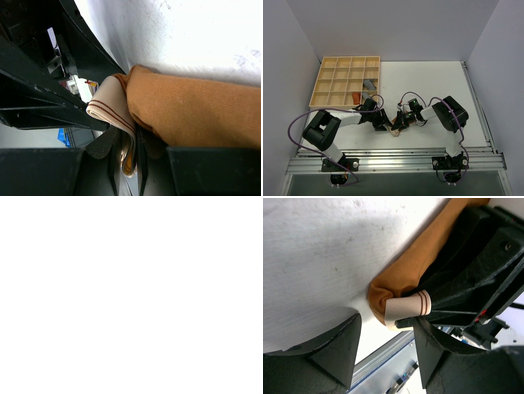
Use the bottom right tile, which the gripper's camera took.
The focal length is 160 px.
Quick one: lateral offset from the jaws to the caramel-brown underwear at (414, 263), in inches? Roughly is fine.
1 in right

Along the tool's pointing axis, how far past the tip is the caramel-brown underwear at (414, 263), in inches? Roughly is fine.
1 in

